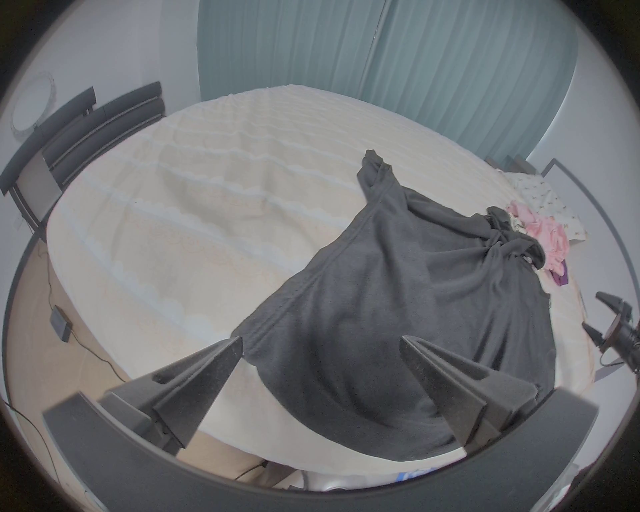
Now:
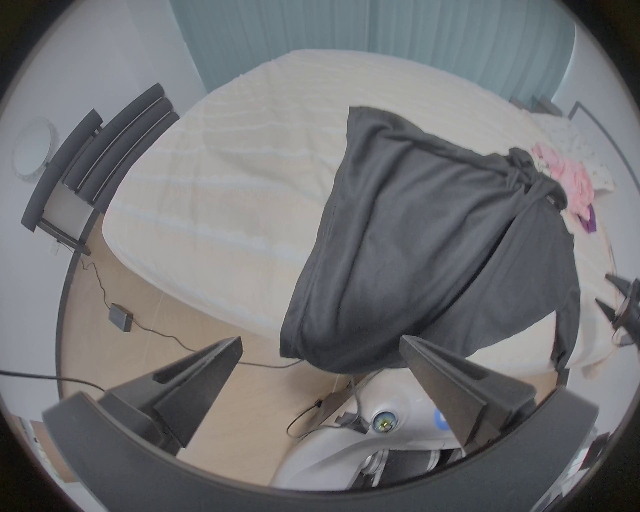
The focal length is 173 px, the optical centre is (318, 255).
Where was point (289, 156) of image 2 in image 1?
[239, 193]
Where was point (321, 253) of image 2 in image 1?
[245, 342]
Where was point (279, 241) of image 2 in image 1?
[193, 313]
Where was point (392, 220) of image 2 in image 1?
[351, 303]
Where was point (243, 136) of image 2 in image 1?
[200, 159]
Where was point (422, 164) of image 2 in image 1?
[398, 225]
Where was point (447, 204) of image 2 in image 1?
[424, 280]
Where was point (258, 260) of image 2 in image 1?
[164, 333]
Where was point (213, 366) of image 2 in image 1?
on the gripper
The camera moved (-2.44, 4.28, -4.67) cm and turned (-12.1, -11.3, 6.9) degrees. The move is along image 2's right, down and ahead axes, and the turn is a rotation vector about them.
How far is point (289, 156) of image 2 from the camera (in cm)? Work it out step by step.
Match in image 1: (239, 193)
Lens distortion: too large to triangulate
Estimated depth ≈ 22.8 cm
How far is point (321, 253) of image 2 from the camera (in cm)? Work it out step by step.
Match in image 1: (245, 342)
Lens distortion: too large to triangulate
Estimated depth ≈ 17.2 cm
